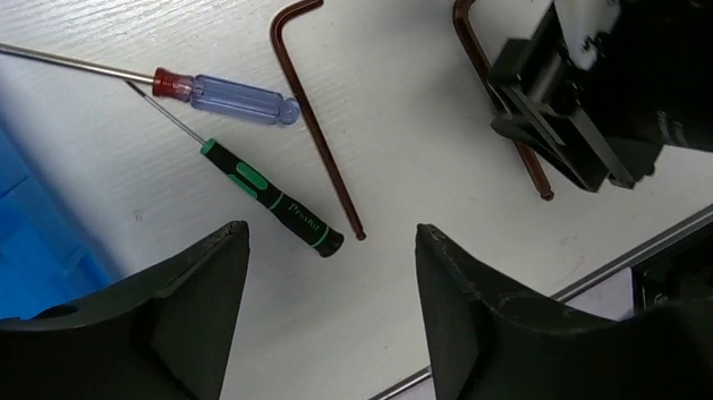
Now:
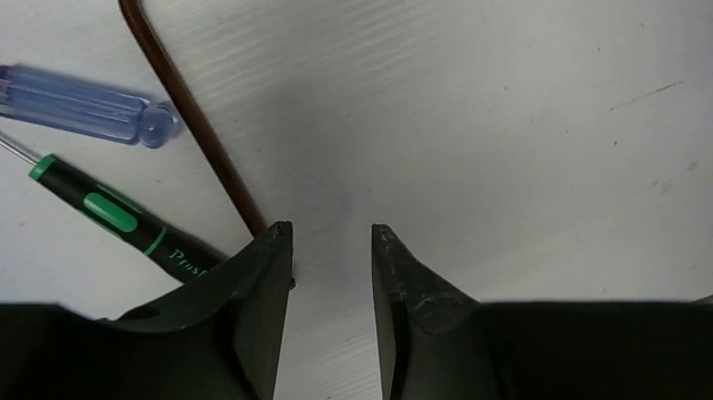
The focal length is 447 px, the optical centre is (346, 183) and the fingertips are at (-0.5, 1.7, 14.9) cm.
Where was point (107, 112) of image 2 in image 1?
[261, 102]
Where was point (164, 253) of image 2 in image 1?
[284, 207]
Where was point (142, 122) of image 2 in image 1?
[283, 107]
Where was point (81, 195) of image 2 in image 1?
[233, 164]
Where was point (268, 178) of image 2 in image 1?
[348, 152]
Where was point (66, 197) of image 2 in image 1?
[221, 166]
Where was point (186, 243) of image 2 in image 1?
[297, 201]
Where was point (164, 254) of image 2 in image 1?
[284, 207]
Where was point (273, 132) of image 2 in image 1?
[353, 119]
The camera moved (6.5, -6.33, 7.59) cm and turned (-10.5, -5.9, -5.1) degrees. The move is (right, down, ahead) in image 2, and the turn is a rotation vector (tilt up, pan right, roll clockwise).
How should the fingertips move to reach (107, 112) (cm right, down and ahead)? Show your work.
Same point in image 1: (261, 102)
Lens distortion: small
Corrected for the turn = (261, 102) rotated by (10.5, 5.9, 5.1) degrees = (316, 10)
Shift in x = 316 - 107 = 209 px
Pixels from centre = 316 - 346 = -30 px
Depth = (focal length × move right - pixels from centre × move ahead) / shift = (447 × 6.5 - (-30) × 7.59) / 209 = (2905.5 - (-227.7)) / 209 = 3133.2 / 209 = 15.0 cm
Right of the camera = (x - centre x) × depth / focal length = (107 - 346) × 15.0 / 447 = -8.0 cm
Down from the camera = (y - centre y) × depth / focal length = (112 - 183) × 15.0 / 447 = -2.4 cm
From the fingertips = (right, down, depth) - fingertips = (-8.0, -2.4, 15.0) - (-0.5, 1.7, 14.9) = (-7.5, -4.1, 0.1) cm
Is that point where the fingertips would close? no
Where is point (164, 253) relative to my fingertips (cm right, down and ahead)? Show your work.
Same point in image 1: (284, 207)
Lens distortion: small
Corrected for the turn = (284, 207) rotated by (10.5, 5.9, 5.1) degrees = (332, 121)
Shift in x = 332 - 164 = 168 px
Pixels from centre = 332 - 346 = -14 px
Depth = (focal length × move right - pixels from centre × move ahead) / shift = (447 × 6.5 - (-14) × 7.59) / 168 = (2905.5 - (-106.26)) / 168 = 3011.76 / 168 = 17.9 cm
Right of the camera = (x - centre x) × depth / focal length = (164 - 346) × 17.9 / 447 = -7.3 cm
Down from the camera = (y - centre y) × depth / focal length = (253 - 183) × 17.9 / 447 = 2.8 cm
From the fingertips = (right, down, depth) - fingertips = (-7.3, 2.8, 17.9) - (-0.5, 1.7, 14.9) = (-6.8, 1.1, 3.0) cm
Is that point where the fingertips would close? no
